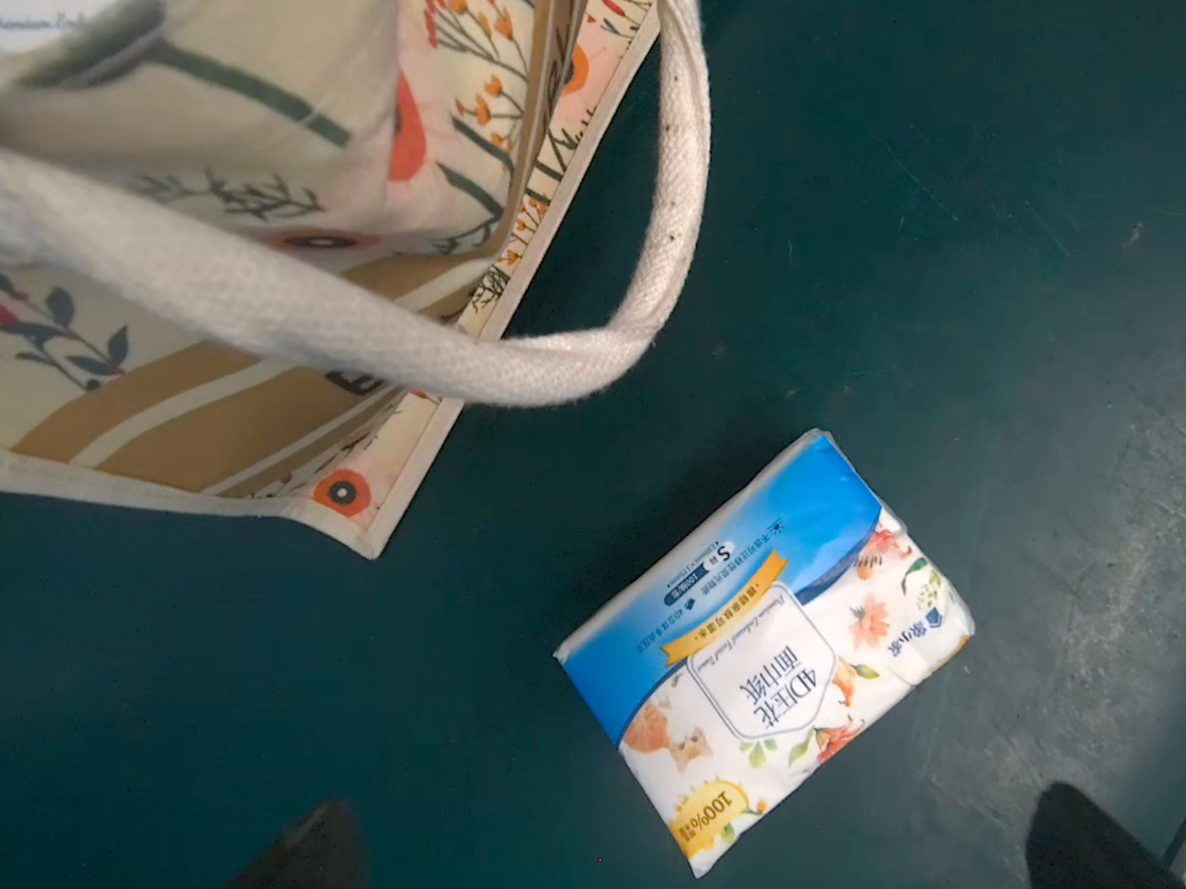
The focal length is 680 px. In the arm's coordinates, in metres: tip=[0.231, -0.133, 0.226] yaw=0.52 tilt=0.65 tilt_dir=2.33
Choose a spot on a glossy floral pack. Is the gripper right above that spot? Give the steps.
Glossy floral pack: pixel (791, 621)
Where the gripper would land: (764, 624)
Offset right in the picture ≈ 0.009 m
Offset up in the picture ≈ 0.000 m
Picture right, in the arm's axes = (cos(yaw), sin(yaw)) = (cos(0.52), sin(0.52)) = (0.868, 0.497)
Picture up, in the arm's axes = (-sin(yaw), cos(yaw)) = (-0.497, 0.868)
Move = offset right × picture right + offset up × picture up = 0.009 × (0.868, 0.497) + 0.000 × (-0.497, 0.868) = (0.008, 0.004) m
Target = tip + move = (0.231, -0.133) + (0.008, 0.004) = (0.239, -0.129) m
Distance to move = √(0.008² + 0.004²) = 0.009 m
Lined up (within 0.02 m)? 0.009 < 0.02, so yes
